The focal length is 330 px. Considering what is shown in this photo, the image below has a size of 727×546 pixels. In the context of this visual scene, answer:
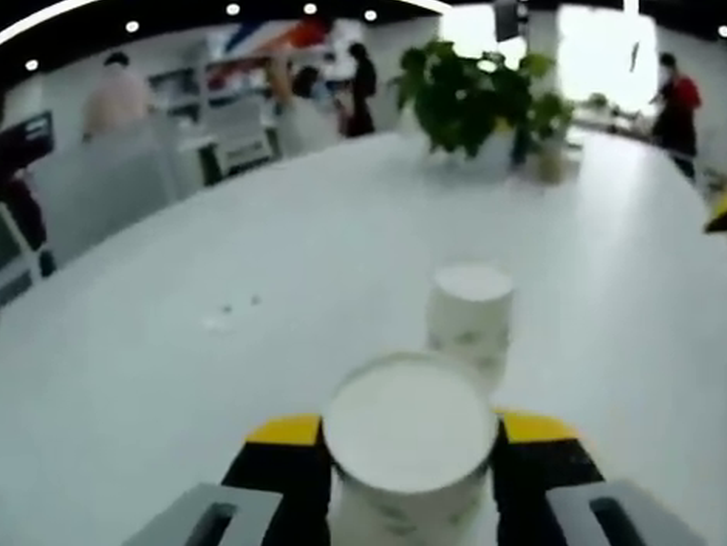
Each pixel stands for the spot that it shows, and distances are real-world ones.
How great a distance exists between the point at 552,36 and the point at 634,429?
213.35 inches

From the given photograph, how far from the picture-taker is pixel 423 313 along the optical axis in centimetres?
30.3

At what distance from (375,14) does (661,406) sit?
23.086 feet

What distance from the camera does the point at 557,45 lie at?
333.7 cm

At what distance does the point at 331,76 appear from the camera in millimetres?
5016

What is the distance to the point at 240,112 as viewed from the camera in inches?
95.93

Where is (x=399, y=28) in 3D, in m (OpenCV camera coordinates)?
(0.531, -4.538, 4.876)

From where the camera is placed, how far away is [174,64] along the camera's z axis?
3.387 m

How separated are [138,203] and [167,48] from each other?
4.473 m

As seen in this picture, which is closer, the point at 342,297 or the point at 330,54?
the point at 342,297

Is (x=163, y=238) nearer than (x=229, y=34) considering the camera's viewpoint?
Yes

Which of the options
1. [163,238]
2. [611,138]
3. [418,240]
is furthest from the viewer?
[611,138]

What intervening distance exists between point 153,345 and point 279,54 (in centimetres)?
551.1

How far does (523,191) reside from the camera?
0.559 meters

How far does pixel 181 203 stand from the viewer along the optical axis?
2.499ft

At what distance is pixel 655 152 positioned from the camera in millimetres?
1014

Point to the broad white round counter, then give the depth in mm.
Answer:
(152, 342), 305 mm

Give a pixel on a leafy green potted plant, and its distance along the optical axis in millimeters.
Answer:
(467, 95), 525 millimeters

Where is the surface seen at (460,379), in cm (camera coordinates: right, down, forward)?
(3.1, 3.5, 9.9)
